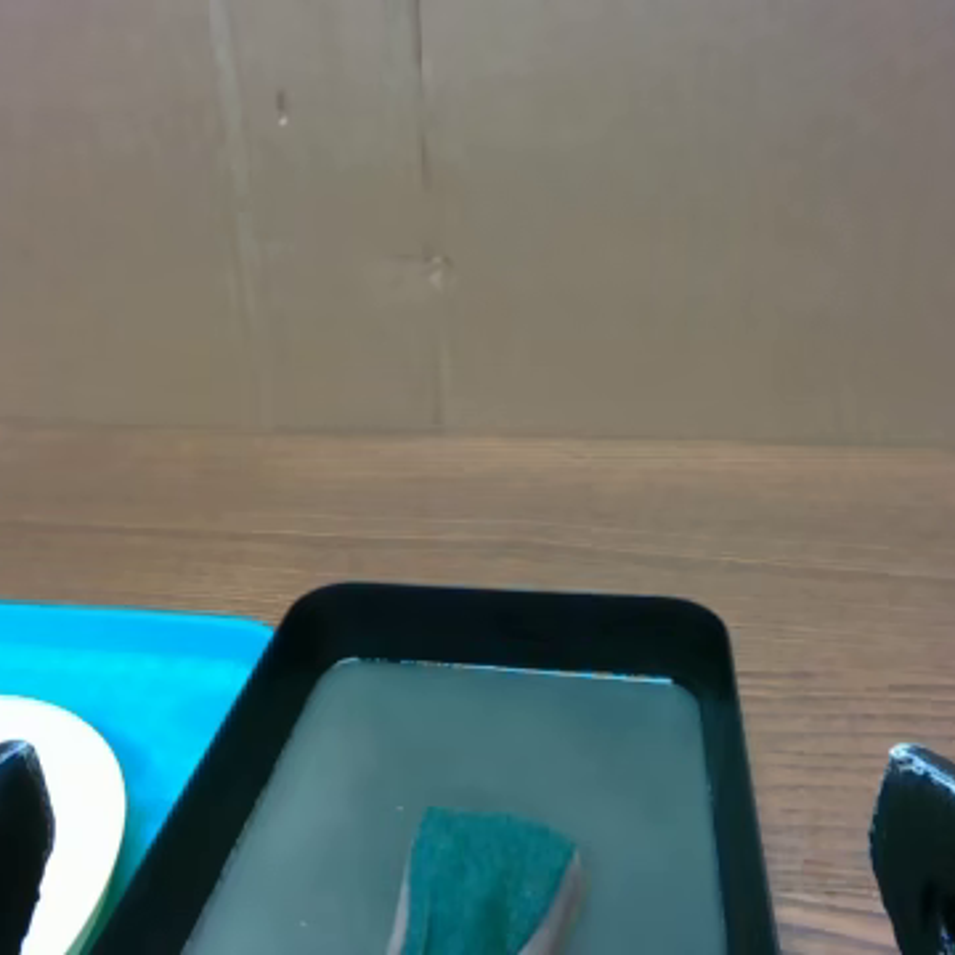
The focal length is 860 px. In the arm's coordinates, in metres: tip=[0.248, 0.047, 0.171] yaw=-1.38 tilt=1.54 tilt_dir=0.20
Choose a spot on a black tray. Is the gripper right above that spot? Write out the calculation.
Black tray: at (354, 622)
Going straight down, the gripper lands: below the image
Offset right in the image ≈ -0.058 m
Offset up in the image ≈ 0.252 m
Image right, in the arm's axes = (cos(yaw), sin(yaw)) = (cos(-1.38), sin(-1.38)) = (0.190, -0.982)
Image up, in the arm's axes = (-sin(yaw), cos(yaw)) = (0.982, 0.190)
Move = offset right · image right + offset up · image up = -0.058 · (0.190, -0.982) + 0.252 · (0.982, 0.190) = (0.236, 0.105) m
Goal = tip + move = (0.248, 0.047) + (0.236, 0.105) = (0.484, 0.152) m
Distance to move = √(0.236² + 0.105²) = 0.258 m
Lined up (within 0.02 m)? 0.258 ≥ 0.02, so no
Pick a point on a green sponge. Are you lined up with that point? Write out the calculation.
Green sponge: at (492, 892)
Going straight down, the gripper lands: below the image
Offset right in the image ≈ 0.001 m
Offset up in the image ≈ 0.107 m
Image right, in the arm's axes = (cos(yaw), sin(yaw)) = (cos(-1.38), sin(-1.38)) = (0.190, -0.982)
Image up, in the arm's axes = (-sin(yaw), cos(yaw)) = (0.982, 0.190)
Move = offset right · image right + offset up · image up = 0.001 · (0.190, -0.982) + 0.107 · (0.982, 0.190) = (0.105, 0.019) m
Goal = tip + move = (0.248, 0.047) + (0.105, 0.019) = (0.353, 0.066) m
Distance to move = √(0.105² + 0.019²) = 0.107 m
Lined up (within 0.02 m)? 0.107 ≥ 0.02, so no
